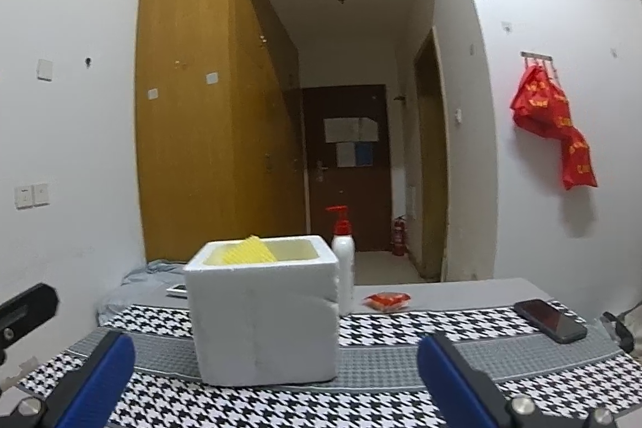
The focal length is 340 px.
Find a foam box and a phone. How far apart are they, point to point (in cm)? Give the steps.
Foam box: at (264, 322), depth ≈ 38.7 cm
Phone: at (555, 324), depth ≈ 41.1 cm
Difference across the image ≈ 48.9 cm
Depth difference = 41.1 - 38.7 = 2.4 cm
Total distance = √(difference across the image² + depth difference²) = √(48.9² + 2.4²) = 49.0 cm
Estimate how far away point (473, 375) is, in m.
0.08
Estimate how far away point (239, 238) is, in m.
1.75
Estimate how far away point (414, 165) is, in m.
3.16
